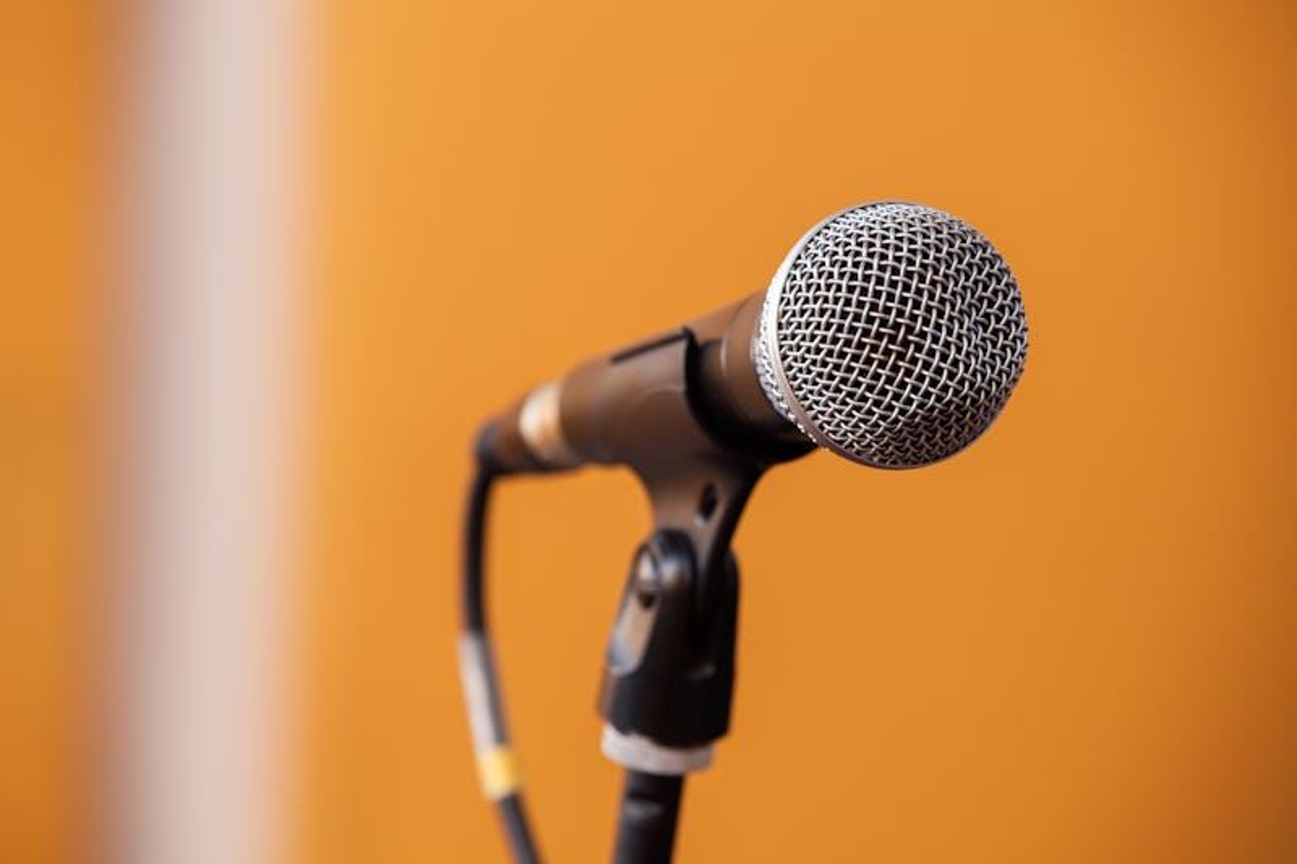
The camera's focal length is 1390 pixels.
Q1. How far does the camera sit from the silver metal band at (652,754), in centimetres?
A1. 32.4 cm

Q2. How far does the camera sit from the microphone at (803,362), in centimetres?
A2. 27.0 cm

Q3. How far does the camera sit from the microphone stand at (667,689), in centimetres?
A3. 32.4 cm

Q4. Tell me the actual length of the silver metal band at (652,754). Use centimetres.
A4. 2.6 cm

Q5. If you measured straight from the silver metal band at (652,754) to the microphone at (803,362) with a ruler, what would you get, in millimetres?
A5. 108 mm

